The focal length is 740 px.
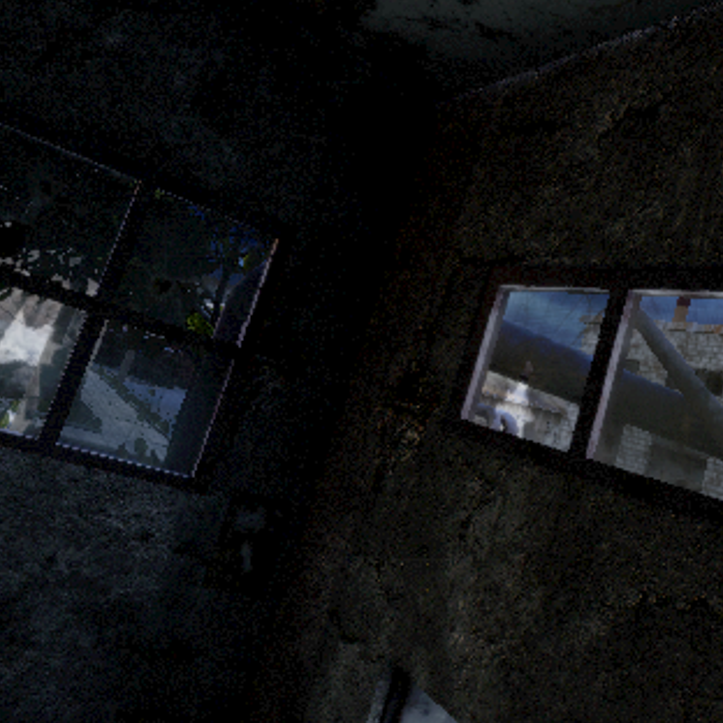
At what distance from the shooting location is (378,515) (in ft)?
20.1

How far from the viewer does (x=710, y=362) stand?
31.6 meters

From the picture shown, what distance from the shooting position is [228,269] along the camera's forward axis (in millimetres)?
12808

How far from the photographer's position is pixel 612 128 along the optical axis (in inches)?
196

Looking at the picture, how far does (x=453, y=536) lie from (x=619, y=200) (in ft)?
8.26

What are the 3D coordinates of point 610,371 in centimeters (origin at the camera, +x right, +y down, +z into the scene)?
(151, 3, 454)

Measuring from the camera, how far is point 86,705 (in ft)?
21.2

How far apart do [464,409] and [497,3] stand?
10.0 feet

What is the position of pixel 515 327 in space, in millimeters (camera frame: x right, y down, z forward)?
(1916, -477, 9214)

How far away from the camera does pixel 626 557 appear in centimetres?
404

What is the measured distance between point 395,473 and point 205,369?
3.33 meters

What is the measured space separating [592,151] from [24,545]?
5.25 metres

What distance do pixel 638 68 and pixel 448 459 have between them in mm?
3092

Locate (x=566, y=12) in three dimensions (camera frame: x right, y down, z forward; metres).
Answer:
(1.51, -2.56, 5.07)

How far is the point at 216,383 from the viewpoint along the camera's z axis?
852 centimetres

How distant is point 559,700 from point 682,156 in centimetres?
313

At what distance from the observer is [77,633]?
6.36 m

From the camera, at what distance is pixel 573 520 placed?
441cm
